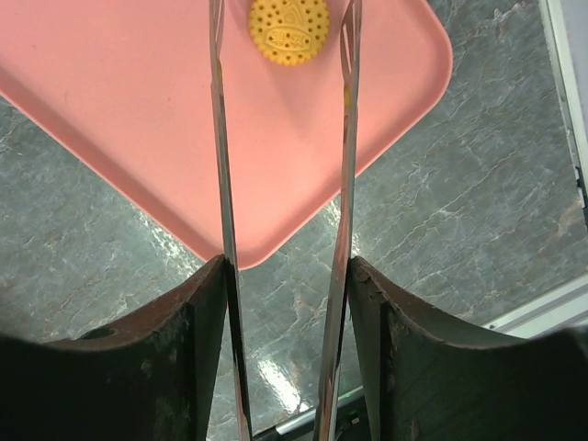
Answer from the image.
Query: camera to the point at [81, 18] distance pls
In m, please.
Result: Looks like 0.207m.
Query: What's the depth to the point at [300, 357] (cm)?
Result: The camera is 31.6cm from the point at [300, 357].
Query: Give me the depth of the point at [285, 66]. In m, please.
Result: Looks like 0.229m.
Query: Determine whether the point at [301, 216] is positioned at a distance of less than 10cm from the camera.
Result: no
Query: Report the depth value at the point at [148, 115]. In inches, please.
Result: Approximately 9.1in.
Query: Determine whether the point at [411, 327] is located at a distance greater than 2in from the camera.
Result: yes
